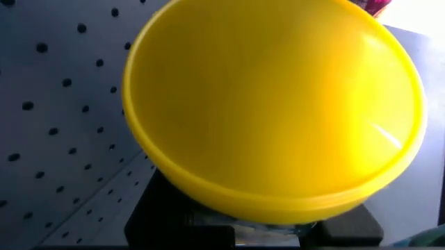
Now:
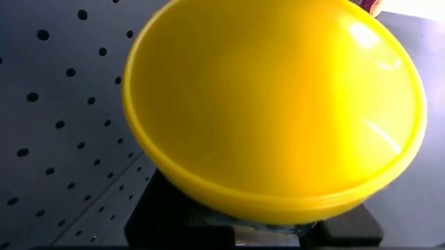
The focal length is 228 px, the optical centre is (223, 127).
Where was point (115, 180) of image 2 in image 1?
[104, 184]
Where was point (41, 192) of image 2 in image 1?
[31, 195]
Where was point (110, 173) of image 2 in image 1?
[99, 178]
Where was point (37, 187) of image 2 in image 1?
[27, 191]
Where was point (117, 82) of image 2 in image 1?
[112, 91]
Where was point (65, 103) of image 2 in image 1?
[59, 111]
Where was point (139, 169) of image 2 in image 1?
[129, 173]
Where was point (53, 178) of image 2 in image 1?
[43, 182]
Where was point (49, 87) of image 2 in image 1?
[45, 96]
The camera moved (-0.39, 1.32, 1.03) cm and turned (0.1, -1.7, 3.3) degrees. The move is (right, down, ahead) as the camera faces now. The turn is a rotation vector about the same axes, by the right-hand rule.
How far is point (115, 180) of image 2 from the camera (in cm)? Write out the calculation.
Match in image 1: (104, 184)
Lens distortion: small
Corrected for the turn = (104, 184) rotated by (-0.1, 1.7, -3.3) degrees = (116, 190)
Shift in y = 190 - 180 = 10 px
Pixels from centre = 190 - 127 = 63 px
Depth = (focal length · move down - pixels from centre · move ahead) / shift = (228 · 1.32 - 63 · 1.03) / 10 = (300.96 - 64.89) / 10 = 236.07 / 10 = 23.6 cm
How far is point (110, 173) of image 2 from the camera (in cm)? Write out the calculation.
Match in image 1: (99, 178)
Lens distortion: small
Corrected for the turn = (99, 178) rotated by (-0.1, 1.7, -3.3) degrees = (111, 184)
Shift in y = 184 - 173 = 11 px
Pixels from centre = 184 - 127 = 57 px
Depth = (focal length · move down - pixels from centre · move ahead) / shift = (228 · 1.32 - 57 · 1.03) / 11 = (300.96 - 58.71) / 11 = 242.25 / 11 = 22.0 cm
